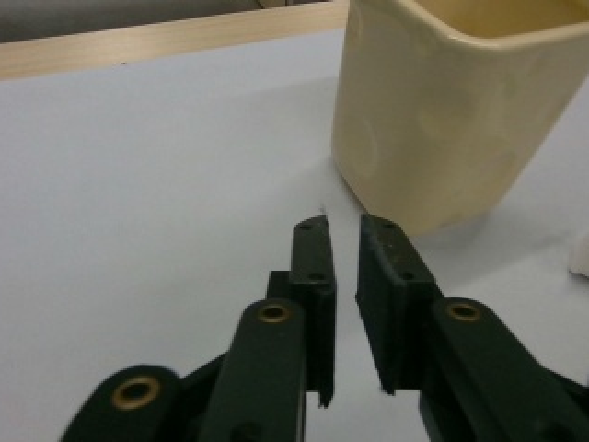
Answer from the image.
Q1. Can you see whether the spot at (385, 267) or the spot at (501, 406) is farther from the camera?
(1) the spot at (385, 267) (2) the spot at (501, 406)
A1. (1) the spot at (385, 267)

Q2. Can you see whether the spot at (389, 183) or the spot at (391, 321) is farther from the camera?
(1) the spot at (391, 321) (2) the spot at (389, 183)
A2. (2) the spot at (389, 183)

Q3. Can you see whether the spot at (282, 72) or the spot at (194, 199) is farther from the camera?
(1) the spot at (282, 72) (2) the spot at (194, 199)
A3. (1) the spot at (282, 72)

Q4. how far is the spot at (385, 267) from the spot at (391, 321) in real life
No need to be exact.
A4. 11 millimetres

Q5. Determine the distance from the spot at (389, 183) to the spot at (194, 199).
(1) 158 millimetres (2) 108 millimetres
A5. (2) 108 millimetres

Q6. please estimate depth for the spot at (170, 260)
(1) 201 millimetres (2) 109 millimetres
A6. (1) 201 millimetres

Q7. Estimate, in the real 3D scene, the distance from the spot at (282, 72) to the spot at (170, 260).
(1) 181 millimetres (2) 115 millimetres (3) 74 millimetres
A7. (1) 181 millimetres

